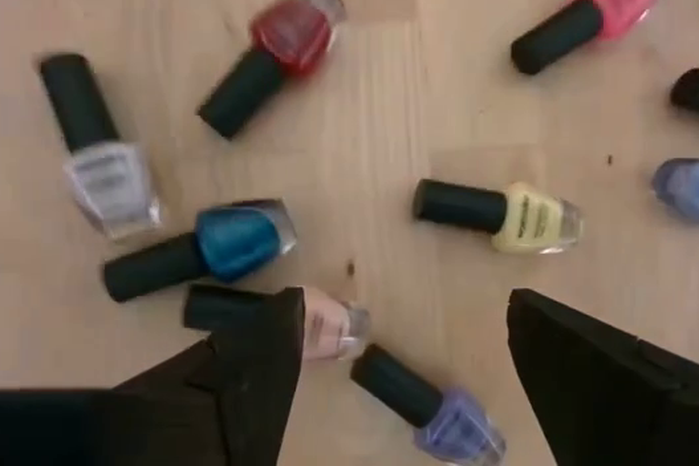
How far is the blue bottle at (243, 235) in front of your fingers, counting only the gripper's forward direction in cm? 3.2cm
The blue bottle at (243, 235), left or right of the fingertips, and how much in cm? Left 4.9cm
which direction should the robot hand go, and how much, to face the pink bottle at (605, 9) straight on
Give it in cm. Right 7.8cm and up 7.6cm
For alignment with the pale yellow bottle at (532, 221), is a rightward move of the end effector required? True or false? True
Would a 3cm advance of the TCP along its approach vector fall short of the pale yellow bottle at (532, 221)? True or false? True
